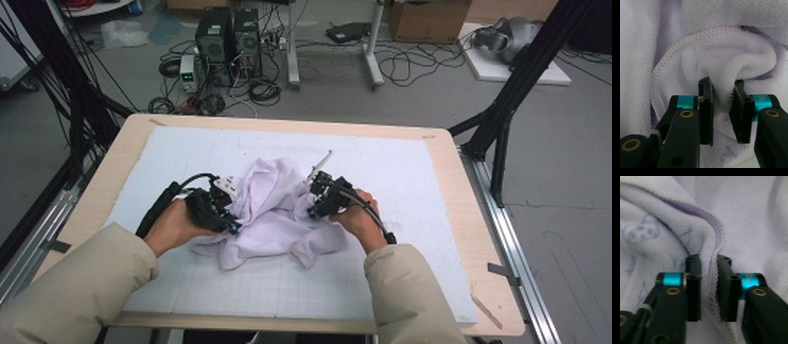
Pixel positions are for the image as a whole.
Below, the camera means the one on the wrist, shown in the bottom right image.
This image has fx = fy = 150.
Next, the distance between the point at (775, 282) and the garment seen at (649, 231). Reply in plain English. The straight-line distance between the point at (775, 282) and the garment seen at (649, 231) is 104 mm.
What's the camera's distance to the garment seen at (649, 231)? Reply in plain English. In this image, the depth of the garment seen at (649, 231) is roughly 113 mm.
What's nearer the camera in this picture, the point at (625, 275) or the point at (772, 197)? Reply in plain English. Of the point at (625, 275) and the point at (772, 197), the one in front from the camera's view is the point at (625, 275).
Check whether the distance from the camera to the point at (775, 282) is below 55 mm. no
Find the distance between the point at (781, 227) and the camera. Reply in plain English. In this image, the depth of the point at (781, 227) is roughly 142 mm.
Let me check the distance from the point at (772, 197) to the point at (625, 275). Reply in plain English. The point at (625, 275) lies at a distance from the point at (772, 197) of about 158 mm.
